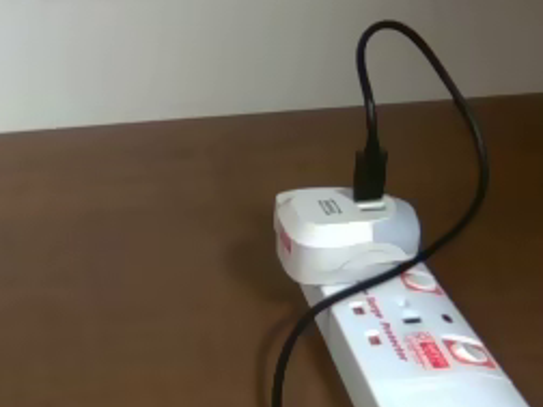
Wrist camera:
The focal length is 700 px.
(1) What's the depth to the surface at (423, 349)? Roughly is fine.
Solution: 13 in
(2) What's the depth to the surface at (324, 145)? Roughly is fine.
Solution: 23 in
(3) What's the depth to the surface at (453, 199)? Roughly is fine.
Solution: 21 in
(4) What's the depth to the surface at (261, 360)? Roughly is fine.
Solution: 14 in
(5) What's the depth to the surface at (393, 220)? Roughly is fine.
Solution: 15 in
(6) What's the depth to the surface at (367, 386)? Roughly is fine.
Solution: 13 in
